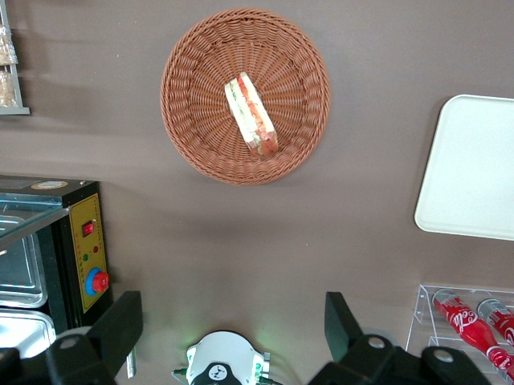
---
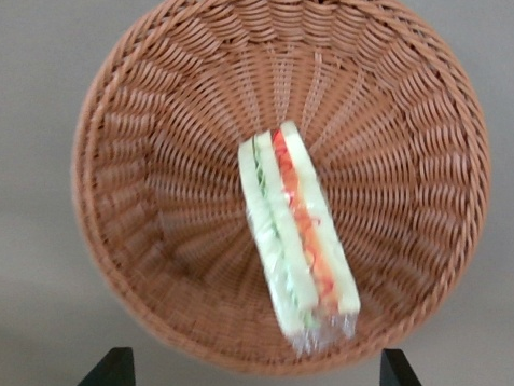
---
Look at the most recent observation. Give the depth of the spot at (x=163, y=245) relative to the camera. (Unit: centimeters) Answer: Depth: 35.3 cm.
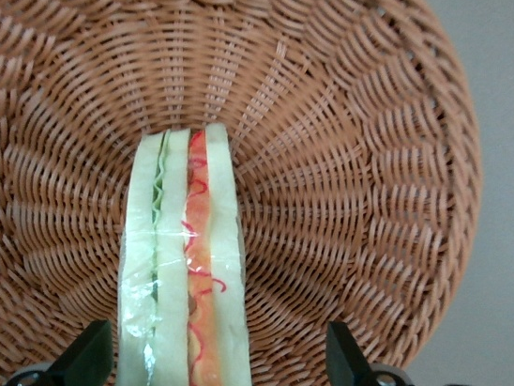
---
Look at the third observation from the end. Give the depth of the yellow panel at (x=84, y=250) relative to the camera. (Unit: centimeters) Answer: Around 61.1 cm.
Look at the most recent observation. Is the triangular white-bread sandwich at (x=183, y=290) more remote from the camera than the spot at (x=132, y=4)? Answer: No.
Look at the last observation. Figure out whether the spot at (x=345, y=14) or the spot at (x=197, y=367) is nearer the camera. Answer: The spot at (x=197, y=367) is closest.
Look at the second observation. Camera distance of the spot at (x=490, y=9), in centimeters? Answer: Maybe 30.3 cm.
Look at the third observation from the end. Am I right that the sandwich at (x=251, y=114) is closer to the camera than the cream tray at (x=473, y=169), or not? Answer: Yes.
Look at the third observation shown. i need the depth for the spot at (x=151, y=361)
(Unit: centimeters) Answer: Somewhere near 12.8 cm.
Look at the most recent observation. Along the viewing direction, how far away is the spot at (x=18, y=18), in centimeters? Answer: It's roughly 17.2 cm from the lens.
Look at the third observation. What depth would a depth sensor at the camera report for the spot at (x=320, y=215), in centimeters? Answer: It's roughly 22.0 cm from the lens.
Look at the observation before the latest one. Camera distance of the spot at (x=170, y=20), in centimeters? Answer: Close to 27.8 cm.
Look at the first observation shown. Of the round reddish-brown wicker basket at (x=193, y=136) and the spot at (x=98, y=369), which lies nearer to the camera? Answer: Going with the spot at (x=98, y=369).
